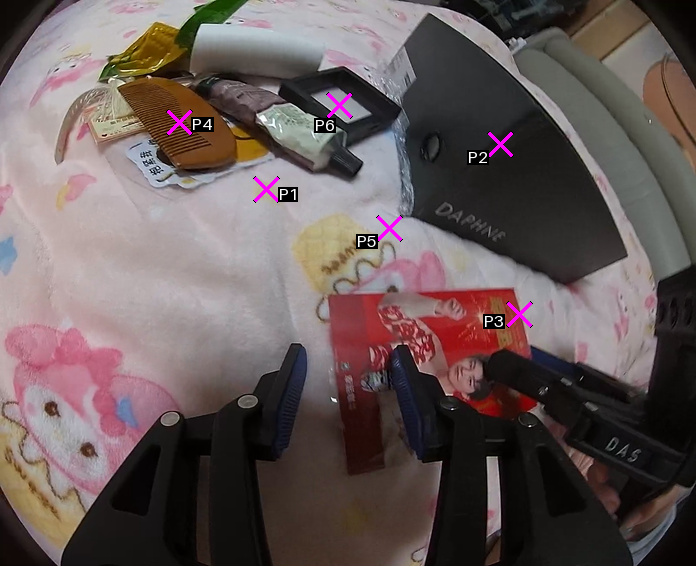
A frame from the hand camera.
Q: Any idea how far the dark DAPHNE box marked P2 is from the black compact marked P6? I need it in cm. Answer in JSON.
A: {"result_cm": 12.2}
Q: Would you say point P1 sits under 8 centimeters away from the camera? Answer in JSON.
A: {"result": false}
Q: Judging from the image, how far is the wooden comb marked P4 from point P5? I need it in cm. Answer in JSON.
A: {"result_cm": 13.0}
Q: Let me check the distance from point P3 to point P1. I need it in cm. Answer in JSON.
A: {"result_cm": 17.5}
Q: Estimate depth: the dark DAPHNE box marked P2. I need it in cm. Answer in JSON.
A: {"result_cm": 10.3}
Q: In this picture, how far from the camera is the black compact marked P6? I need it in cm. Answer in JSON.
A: {"result_cm": 16.8}
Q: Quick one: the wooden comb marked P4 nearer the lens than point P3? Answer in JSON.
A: {"result": true}
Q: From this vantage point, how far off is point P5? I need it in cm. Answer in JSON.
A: {"result_cm": 14.2}
